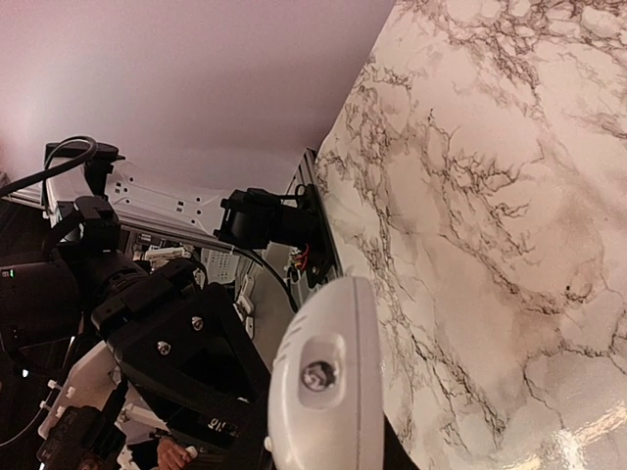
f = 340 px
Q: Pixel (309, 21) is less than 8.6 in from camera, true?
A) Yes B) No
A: B)
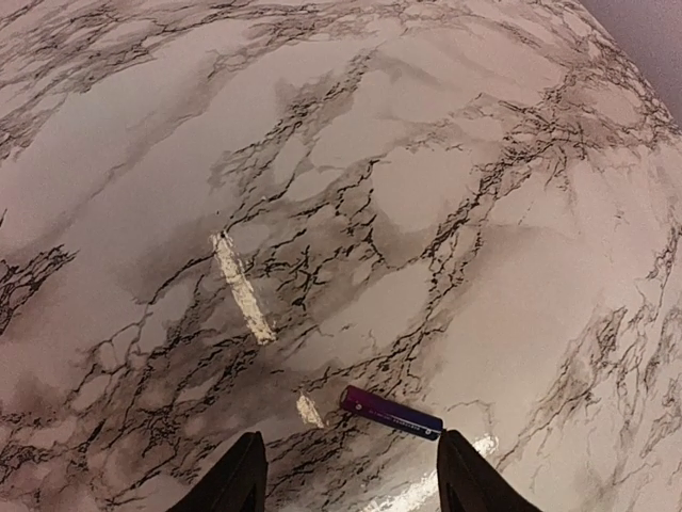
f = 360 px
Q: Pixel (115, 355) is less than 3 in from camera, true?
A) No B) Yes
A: A)
